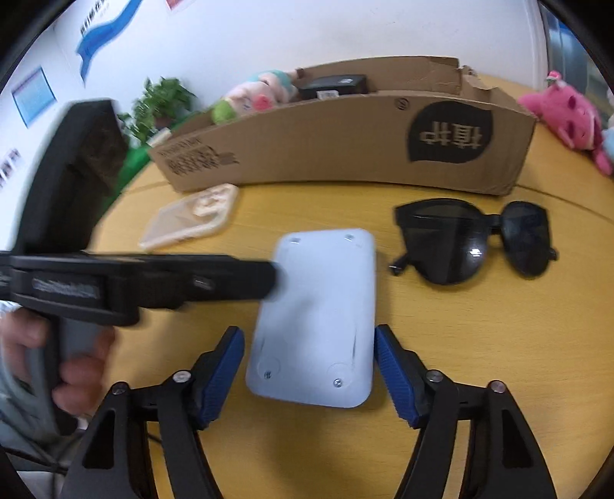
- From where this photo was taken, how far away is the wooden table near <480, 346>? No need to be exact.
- Close to 103 mm.
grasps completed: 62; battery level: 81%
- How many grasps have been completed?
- 62 grasps
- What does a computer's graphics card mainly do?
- It processes and renders images so they can be shown on a screen.
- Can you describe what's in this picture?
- A gripper's two fingers are on either side of a pale, rounded rectangular object on a yellowish table, with dark sunglasses, a cardboard box and soft toys behind it and a hand holding a black device on the left.
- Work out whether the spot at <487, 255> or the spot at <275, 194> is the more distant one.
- The spot at <275, 194>, I'd say.
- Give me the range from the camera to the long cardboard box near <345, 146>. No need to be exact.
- I'd say 173 mm.
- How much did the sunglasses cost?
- The photo doesn't show a price, so I can't tell what they cost.
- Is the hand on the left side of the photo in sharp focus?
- No, the hand on the left looks blurry.
